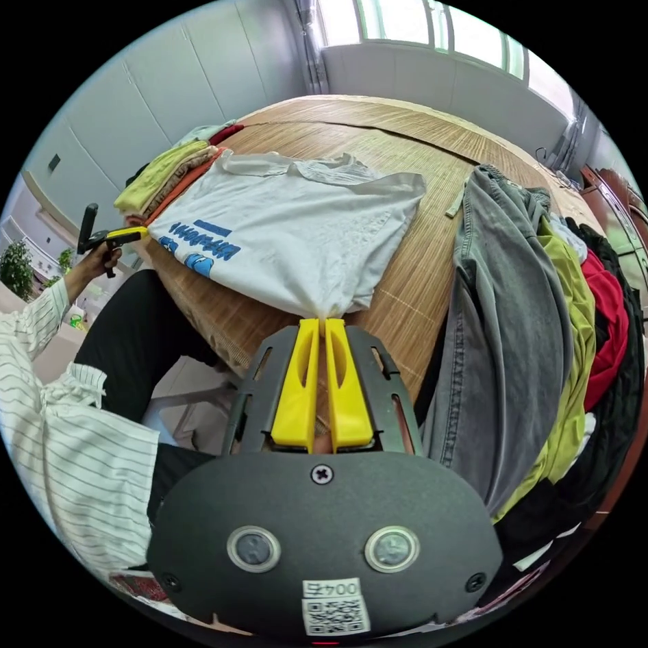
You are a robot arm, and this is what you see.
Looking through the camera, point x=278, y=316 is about 0.238 m away.
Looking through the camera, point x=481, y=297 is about 0.155 m away.
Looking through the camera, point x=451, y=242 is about 0.254 m away.
